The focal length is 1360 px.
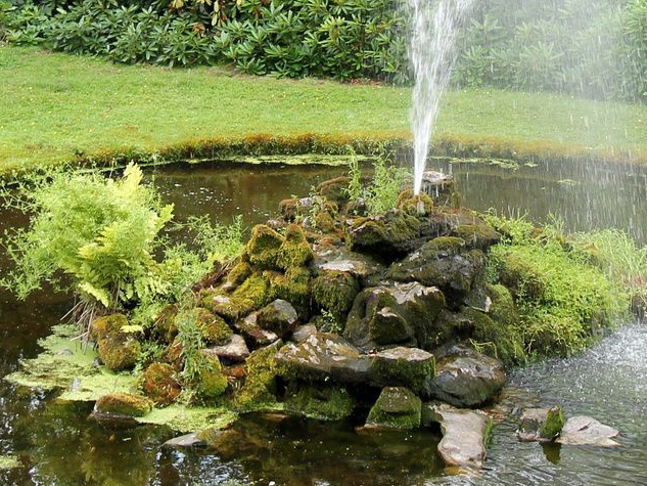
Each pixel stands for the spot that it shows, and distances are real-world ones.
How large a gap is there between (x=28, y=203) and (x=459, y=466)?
6067 mm

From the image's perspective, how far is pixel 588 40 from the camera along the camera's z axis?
1640cm

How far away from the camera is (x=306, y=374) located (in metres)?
8.88

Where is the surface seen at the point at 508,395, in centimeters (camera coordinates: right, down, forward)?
(122, 100, 903)

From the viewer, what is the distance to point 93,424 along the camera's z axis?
28.2ft

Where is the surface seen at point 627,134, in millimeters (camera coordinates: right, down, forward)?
(3302, -1181, 14684)

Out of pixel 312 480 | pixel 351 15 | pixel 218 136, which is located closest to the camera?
pixel 312 480

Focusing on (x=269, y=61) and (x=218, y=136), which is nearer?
(x=218, y=136)

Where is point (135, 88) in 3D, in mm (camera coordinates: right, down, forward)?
(-2351, -1931, 16852)

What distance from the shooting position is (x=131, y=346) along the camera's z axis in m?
9.30

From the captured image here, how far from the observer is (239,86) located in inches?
666

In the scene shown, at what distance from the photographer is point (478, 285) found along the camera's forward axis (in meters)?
9.69

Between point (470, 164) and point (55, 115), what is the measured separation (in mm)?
4843

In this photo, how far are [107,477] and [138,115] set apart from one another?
26.8ft

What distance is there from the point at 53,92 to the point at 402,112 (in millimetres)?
4332

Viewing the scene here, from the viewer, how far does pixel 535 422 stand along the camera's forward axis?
8.59m

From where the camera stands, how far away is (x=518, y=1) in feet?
57.2

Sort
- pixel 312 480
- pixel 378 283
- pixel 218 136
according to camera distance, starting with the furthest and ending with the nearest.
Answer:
1. pixel 218 136
2. pixel 378 283
3. pixel 312 480

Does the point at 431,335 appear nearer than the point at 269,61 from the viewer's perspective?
Yes

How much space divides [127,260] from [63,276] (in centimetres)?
150

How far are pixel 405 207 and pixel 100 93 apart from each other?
7.35 m

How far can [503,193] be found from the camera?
516 inches

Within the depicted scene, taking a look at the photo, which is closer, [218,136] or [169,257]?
[169,257]
